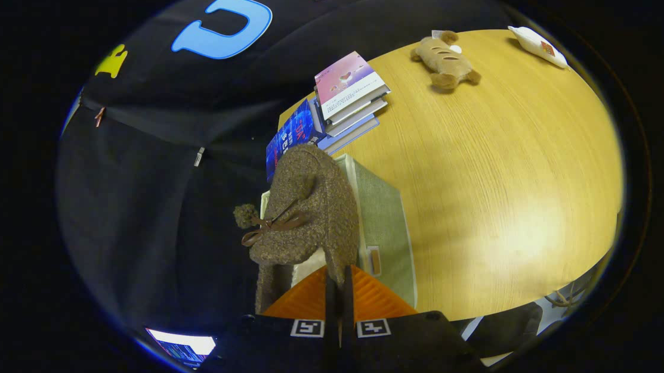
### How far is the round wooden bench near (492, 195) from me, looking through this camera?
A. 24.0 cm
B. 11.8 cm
A

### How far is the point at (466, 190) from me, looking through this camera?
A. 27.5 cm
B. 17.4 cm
A

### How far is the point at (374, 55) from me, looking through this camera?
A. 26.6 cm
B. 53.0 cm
B

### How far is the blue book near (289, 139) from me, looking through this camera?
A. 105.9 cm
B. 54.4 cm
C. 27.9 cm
B

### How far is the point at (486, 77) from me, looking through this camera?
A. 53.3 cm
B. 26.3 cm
B

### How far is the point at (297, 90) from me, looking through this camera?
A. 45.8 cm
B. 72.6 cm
B

